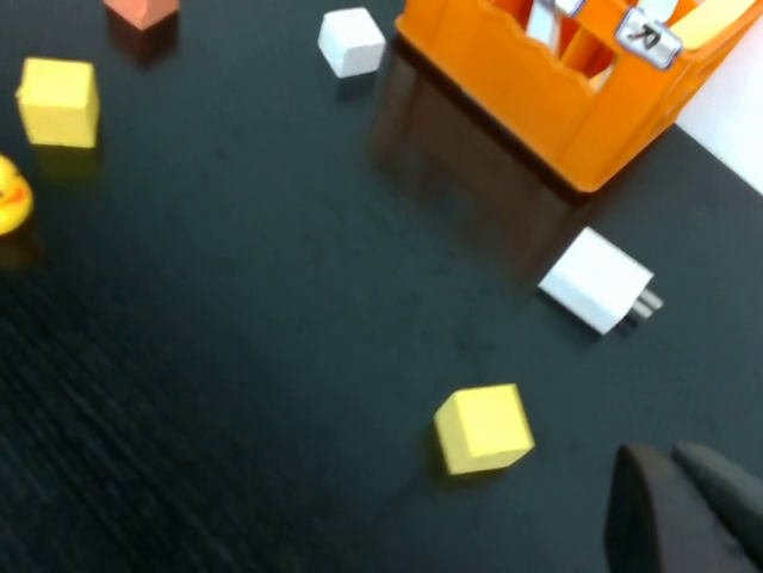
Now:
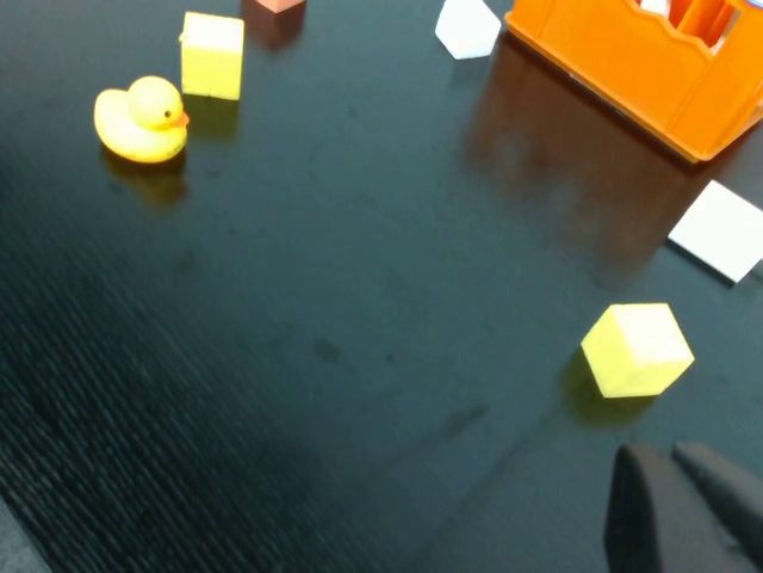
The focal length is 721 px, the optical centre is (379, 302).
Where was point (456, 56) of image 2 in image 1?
[339, 75]
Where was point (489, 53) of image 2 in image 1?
[376, 67]
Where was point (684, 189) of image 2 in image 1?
[567, 220]
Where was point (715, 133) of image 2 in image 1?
[598, 167]
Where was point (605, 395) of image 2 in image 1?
[451, 472]
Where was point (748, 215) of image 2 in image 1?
[616, 267]
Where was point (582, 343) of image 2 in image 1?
[435, 418]
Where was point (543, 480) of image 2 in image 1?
[378, 572]
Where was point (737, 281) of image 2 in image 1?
[603, 333]
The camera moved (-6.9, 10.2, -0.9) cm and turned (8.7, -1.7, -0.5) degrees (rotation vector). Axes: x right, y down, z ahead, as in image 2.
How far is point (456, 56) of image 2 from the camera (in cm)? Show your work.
In image 1: (339, 75)
Lens distortion: small
Corrected for the turn = (339, 75) rotated by (-8.7, 1.7, 0.5) degrees = (363, 191)
Disparity in y = 191 - 56 = 135 px
Pixels from centre = 191 - 302 = -111 px
Depth = (focal length * move down - pixels from centre * move ahead) / disparity = (721 * 10.2 - (-111) * (-0.9)) / 135 = (7354.2 - 99.9) / 135 = 7254.3 / 135 = 53.7 cm
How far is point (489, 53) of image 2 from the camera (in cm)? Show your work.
In image 1: (376, 67)
Lens distortion: small
Corrected for the turn = (376, 67) rotated by (-8.7, 1.7, 0.5) degrees = (399, 183)
Disparity in y = 183 - 53 = 130 px
Pixels from centre = 183 - 302 = -119 px
Depth = (focal length * move down - pixels from centre * move ahead) / disparity = (721 * 10.2 - (-119) * (-0.9)) / 130 = (7354.2 - 107.1) / 130 = 7247.1 / 130 = 55.7 cm
